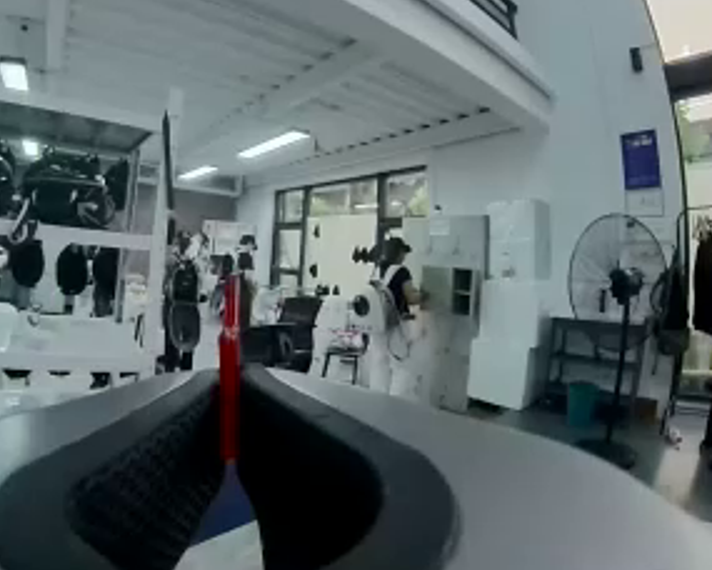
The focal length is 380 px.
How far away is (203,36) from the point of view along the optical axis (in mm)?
2051

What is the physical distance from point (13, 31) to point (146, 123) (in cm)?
204.0

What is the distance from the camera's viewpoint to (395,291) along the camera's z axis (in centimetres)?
350.0

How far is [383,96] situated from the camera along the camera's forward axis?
3261mm

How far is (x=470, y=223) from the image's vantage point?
11.587 feet

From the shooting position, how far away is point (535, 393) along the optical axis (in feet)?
10.716

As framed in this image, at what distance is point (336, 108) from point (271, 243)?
282.5cm

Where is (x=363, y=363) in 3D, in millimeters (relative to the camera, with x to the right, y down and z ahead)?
(94, 863, 4376)

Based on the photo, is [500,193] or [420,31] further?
[500,193]

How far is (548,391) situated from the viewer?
331.5 centimetres

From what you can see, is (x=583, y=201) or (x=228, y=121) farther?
(x=228, y=121)

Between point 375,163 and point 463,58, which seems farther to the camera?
point 375,163

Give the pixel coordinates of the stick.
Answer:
[226, 401]

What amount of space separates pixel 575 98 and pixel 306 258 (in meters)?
4.127

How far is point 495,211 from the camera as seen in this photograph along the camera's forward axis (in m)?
3.426

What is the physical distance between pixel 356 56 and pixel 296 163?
333.5 cm

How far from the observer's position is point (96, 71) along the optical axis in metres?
2.296

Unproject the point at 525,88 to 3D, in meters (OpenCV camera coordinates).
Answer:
(1.497, -1.513, 2.923)
